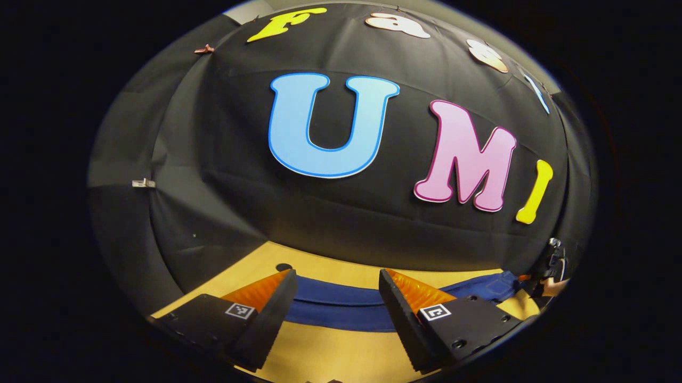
Looking at this photo, what's the depth of point x=419, y=192, in meters? No need to be exact.
=> 0.40
I want to know how far point x=234, y=184 is from the camera. Report lengths in meters. No need to be exact.
=> 0.48
how far point x=234, y=184 from point x=467, y=106
Report lengths in meters. No need to be exact.
=> 0.76
need distance point x=310, y=100 to point x=481, y=176
Report lengths in meters. No need to be exact.
=> 0.52
which of point x=467, y=106 and point x=481, y=176 does the camera see from farther away
=> point x=481, y=176
What depth does the camera see point x=406, y=127 at, in meters? No need to be exact.
=> 0.36
So how far away from us is point x=310, y=100 in this picture, in meters? No need to be exact.
=> 0.36
How far away does point x=350, y=305 sit from the point where this was shot, in meters? No need to be exact.
=> 0.35
